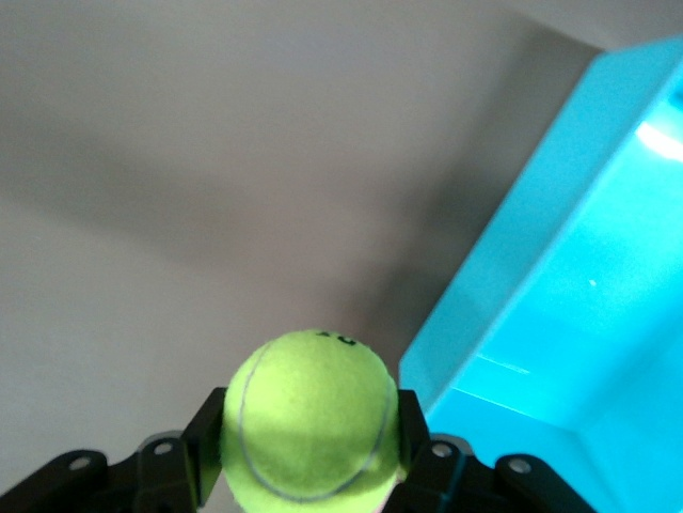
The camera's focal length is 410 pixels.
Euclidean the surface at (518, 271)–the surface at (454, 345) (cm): 7.6
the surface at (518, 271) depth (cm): 27.0
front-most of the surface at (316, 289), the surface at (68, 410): surface at (316, 289)
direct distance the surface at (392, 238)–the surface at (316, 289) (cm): 7.8
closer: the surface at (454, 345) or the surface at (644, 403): surface at (454, 345)
